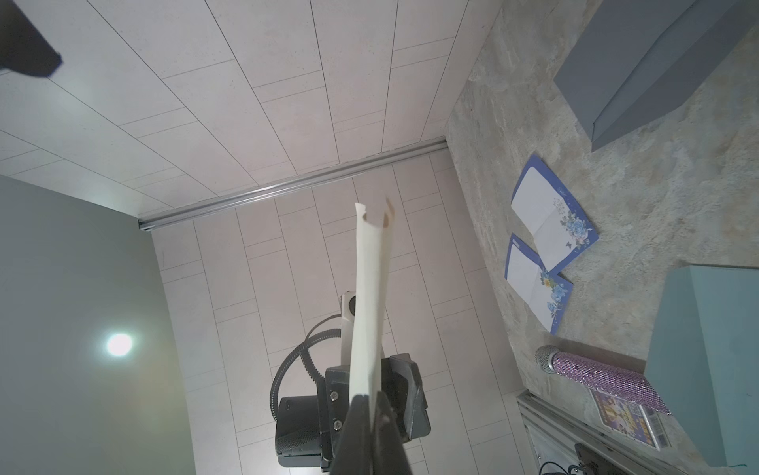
Query: What's the physical length of the paper @ (x=544, y=205) (cm)? Use a full sentence.
Result: Measured along its longest side, the paper @ (x=544, y=205) is about 17.0 centimetres.
Query: Estimate the distance between the camera and the paper @ (x=544, y=205). I need it in cm. Use a full sentence.
Result: Along the camera's viewing axis, the paper @ (x=544, y=205) is 47.5 centimetres out.
